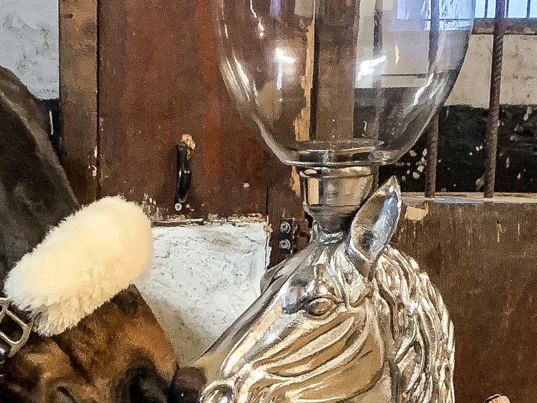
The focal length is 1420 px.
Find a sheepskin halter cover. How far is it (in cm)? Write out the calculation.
Pixel: (82, 264)
Edges: (24, 310), (144, 214)
Span in pixels = √((144 - 24)² + (310 - 214)²) = 154 px
Real span ≈ 15.9 cm
Depth = focal length · real span / span in pixels = 1420 · 15.9 / 154 = 146.6 cm
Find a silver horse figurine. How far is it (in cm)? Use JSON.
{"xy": [350, 389], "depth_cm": 154.7}
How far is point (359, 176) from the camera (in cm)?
153.2
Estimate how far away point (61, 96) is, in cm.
167.8
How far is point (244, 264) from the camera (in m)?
1.75
